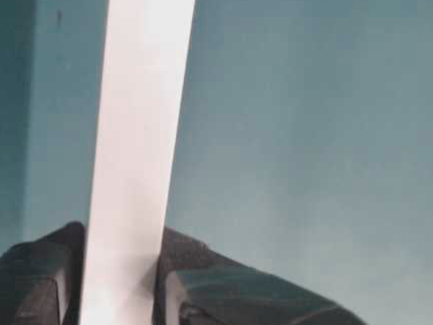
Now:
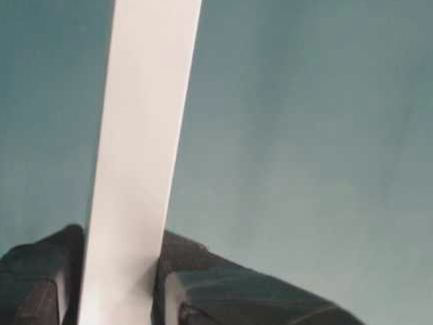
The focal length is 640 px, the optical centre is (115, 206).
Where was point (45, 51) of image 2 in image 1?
[20, 66]
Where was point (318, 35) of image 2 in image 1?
[369, 35]
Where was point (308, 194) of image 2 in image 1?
[361, 237]
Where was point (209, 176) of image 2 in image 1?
[234, 218]
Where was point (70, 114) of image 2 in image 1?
[55, 145]
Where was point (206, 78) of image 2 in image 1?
[226, 94]
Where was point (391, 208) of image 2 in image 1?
out of view
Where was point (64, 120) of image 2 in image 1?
[48, 153]
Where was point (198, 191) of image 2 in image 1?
[220, 238]
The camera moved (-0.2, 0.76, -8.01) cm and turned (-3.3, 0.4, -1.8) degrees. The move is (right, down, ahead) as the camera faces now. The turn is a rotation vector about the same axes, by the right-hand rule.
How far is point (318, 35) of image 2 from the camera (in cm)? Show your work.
Match in image 1: (369, 35)
Lens distortion: small
With the camera's turn undone = (369, 35) rotated by (3.3, -0.4, 1.8) degrees = (374, 4)
Shift in x = 374 - 318 = 56 px
Pixels from centre = 374 - 115 = 259 px
Depth = (focal length * move right - pixels from centre * move ahead) / shift = (640 * (-0.2) - 259 * (-8.01)) / 56 = (-128 - (-2074.59)) / 56 = 1946.59 / 56 = 34.8 cm
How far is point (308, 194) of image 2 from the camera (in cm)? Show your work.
Match in image 1: (361, 237)
Lens distortion: small
With the camera's turn undone = (361, 237) rotated by (3.3, -0.4, 1.8) degrees = (355, 208)
Shift in x = 355 - 308 = 47 px
Pixels from centre = 355 - 115 = 240 px
Depth = (focal length * move right - pixels from centre * move ahead) / shift = (640 * (-0.2) - 240 * (-8.01)) / 47 = (-128 - (-1922.4)) / 47 = 1794.4 / 47 = 38.2 cm
